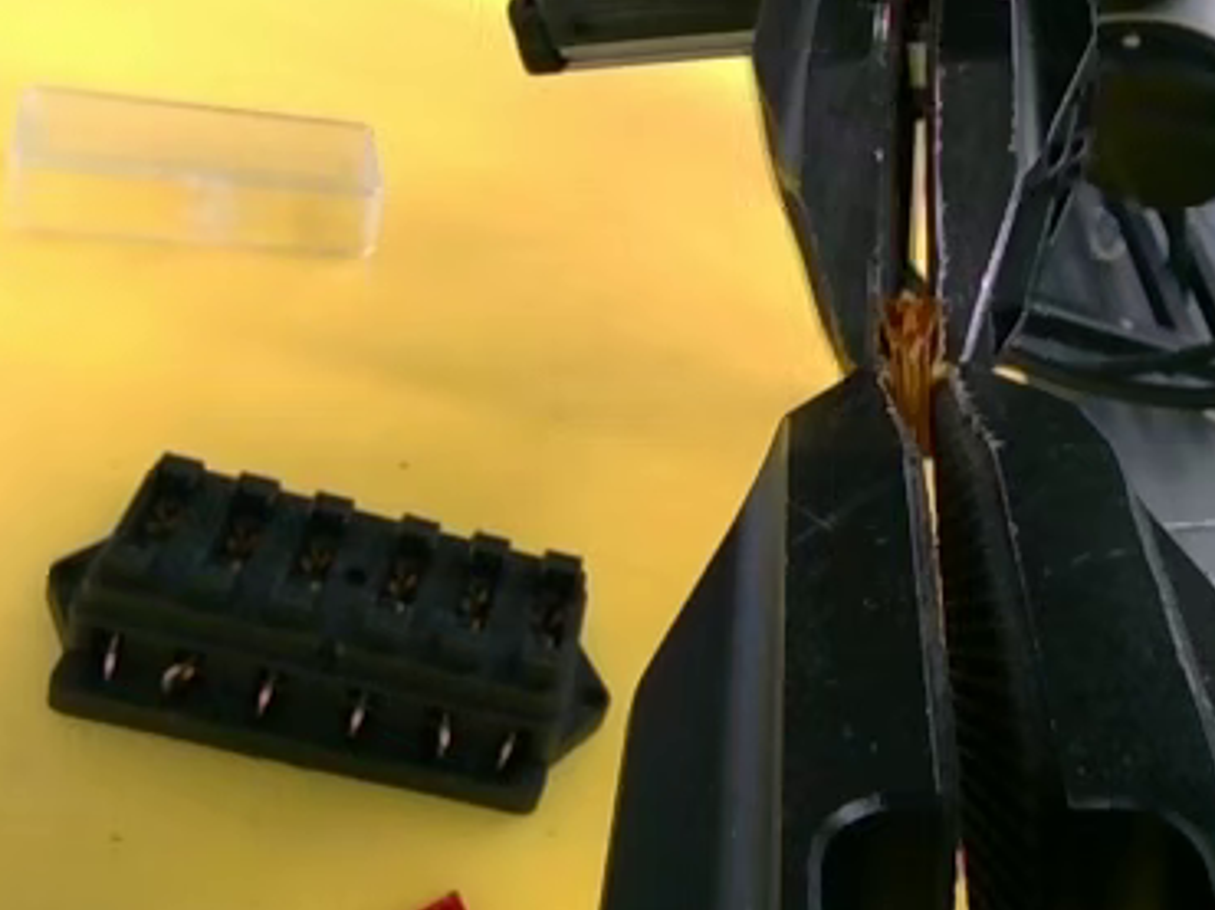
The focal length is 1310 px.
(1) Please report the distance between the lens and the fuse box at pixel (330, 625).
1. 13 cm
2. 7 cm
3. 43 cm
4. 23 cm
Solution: 4. 23 cm
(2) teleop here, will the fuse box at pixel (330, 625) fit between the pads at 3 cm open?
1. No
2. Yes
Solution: 1. No
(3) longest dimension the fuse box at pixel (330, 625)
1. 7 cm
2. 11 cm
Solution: 2. 11 cm
